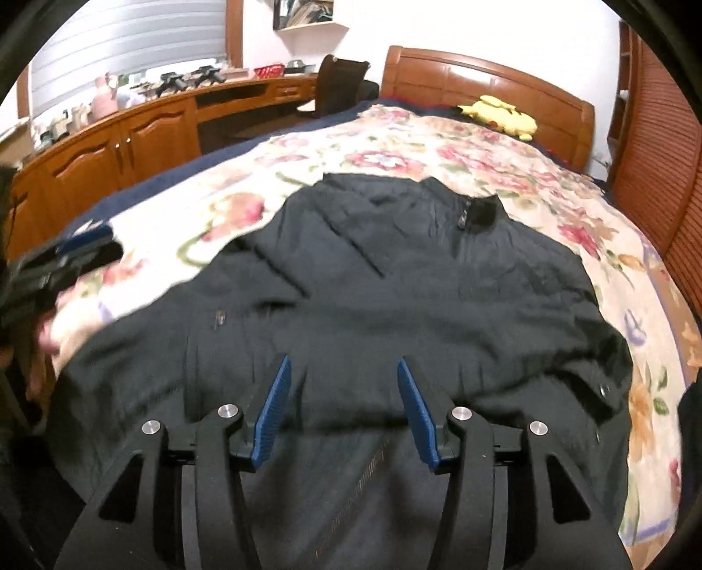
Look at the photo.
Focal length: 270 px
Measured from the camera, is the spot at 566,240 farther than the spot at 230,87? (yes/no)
no

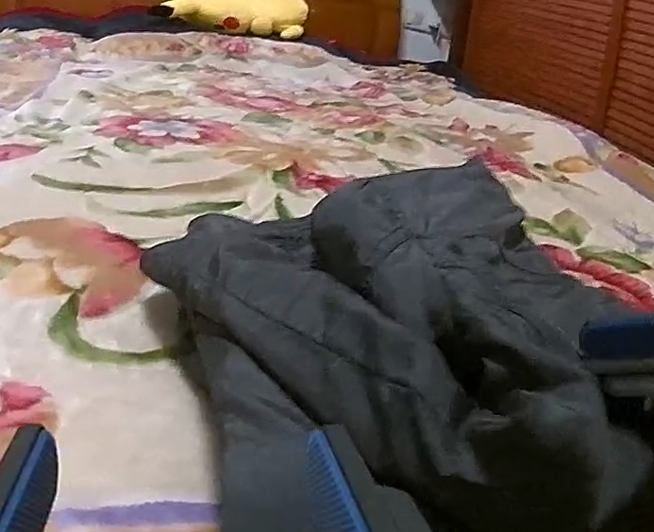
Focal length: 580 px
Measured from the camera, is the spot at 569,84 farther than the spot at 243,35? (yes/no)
no

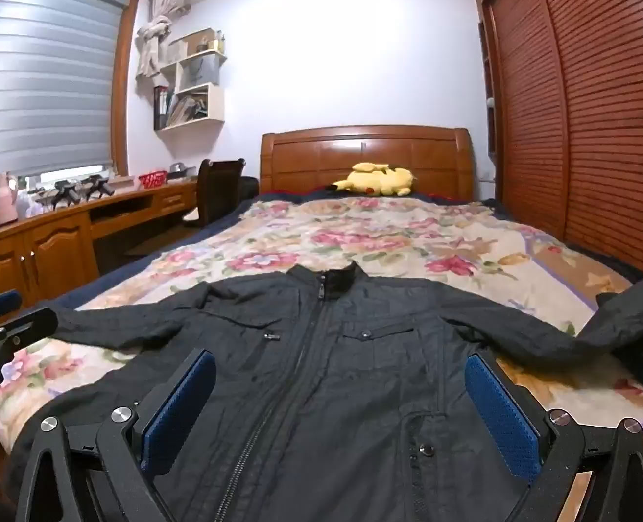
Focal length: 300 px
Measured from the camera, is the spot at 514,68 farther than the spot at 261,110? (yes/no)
no

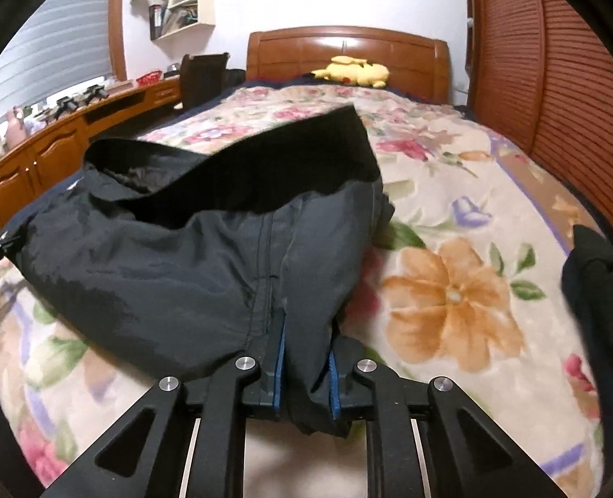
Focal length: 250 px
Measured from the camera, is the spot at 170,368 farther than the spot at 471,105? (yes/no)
no

